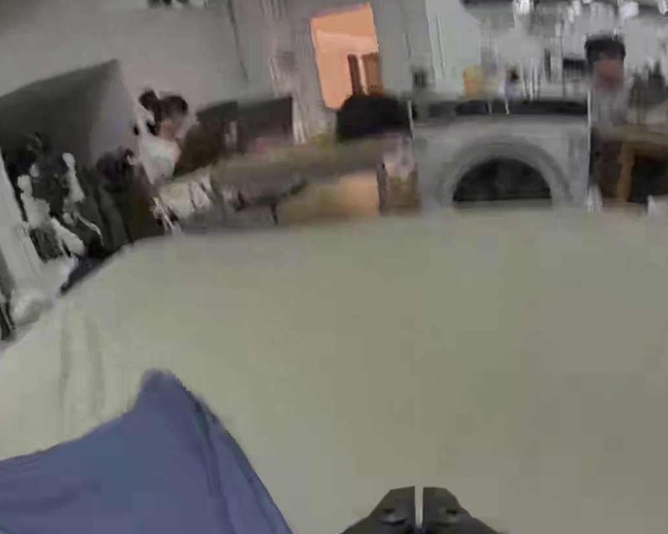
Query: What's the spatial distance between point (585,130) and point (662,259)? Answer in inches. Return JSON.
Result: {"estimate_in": 23.8}
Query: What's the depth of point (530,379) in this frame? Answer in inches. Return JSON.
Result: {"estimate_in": 14.6}
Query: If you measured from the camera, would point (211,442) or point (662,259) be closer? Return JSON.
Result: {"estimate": "point (211,442)"}
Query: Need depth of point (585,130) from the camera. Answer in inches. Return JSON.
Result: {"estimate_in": 36.8}
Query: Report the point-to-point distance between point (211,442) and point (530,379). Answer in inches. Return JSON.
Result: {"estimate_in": 15.3}
